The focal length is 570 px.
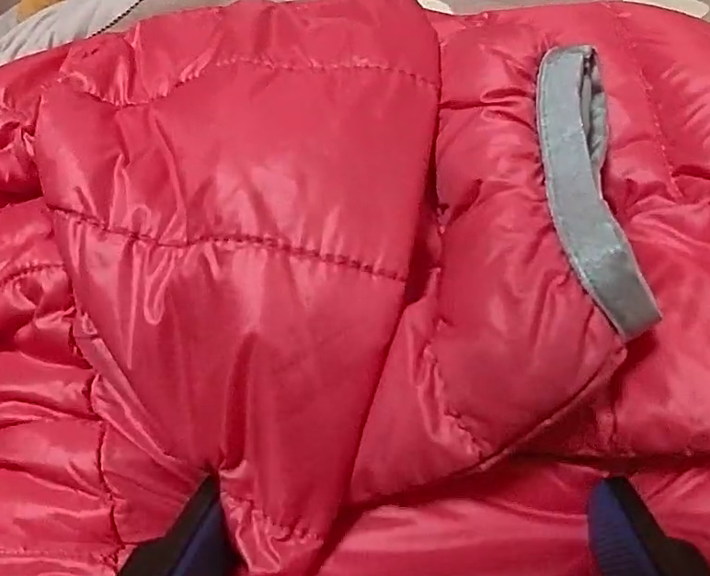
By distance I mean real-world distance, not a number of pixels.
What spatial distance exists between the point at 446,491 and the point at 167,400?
5.8 cm

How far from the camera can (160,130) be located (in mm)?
116

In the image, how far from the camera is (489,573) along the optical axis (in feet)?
0.320

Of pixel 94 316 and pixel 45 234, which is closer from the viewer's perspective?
pixel 94 316

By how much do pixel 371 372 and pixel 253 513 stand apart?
36 millimetres

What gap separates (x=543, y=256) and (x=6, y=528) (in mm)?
131

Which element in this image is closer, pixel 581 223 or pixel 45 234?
pixel 581 223

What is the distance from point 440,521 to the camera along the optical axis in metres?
0.106

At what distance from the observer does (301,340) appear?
9.9cm

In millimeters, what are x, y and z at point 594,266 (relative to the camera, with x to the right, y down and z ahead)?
(40, -4, 89)

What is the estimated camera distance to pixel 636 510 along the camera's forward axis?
0.276 feet

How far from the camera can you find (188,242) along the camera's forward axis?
0.334 feet

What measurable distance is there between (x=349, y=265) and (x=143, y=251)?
0.130 feet

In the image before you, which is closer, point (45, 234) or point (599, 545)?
point (599, 545)

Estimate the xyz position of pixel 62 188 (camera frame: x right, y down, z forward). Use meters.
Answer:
(-0.063, -0.022, 0.108)

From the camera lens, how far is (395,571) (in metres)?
0.101

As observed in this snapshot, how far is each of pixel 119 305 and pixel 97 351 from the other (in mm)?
15

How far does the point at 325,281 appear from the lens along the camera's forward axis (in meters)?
0.100

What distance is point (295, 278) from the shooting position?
0.099 metres

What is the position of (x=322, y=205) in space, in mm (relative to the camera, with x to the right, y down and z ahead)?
(-6, -15, 104)
